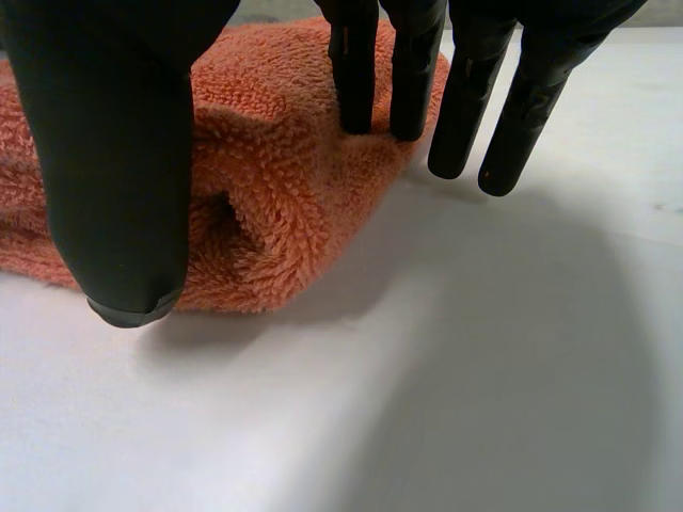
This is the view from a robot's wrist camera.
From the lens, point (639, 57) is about 34.3 cm away.
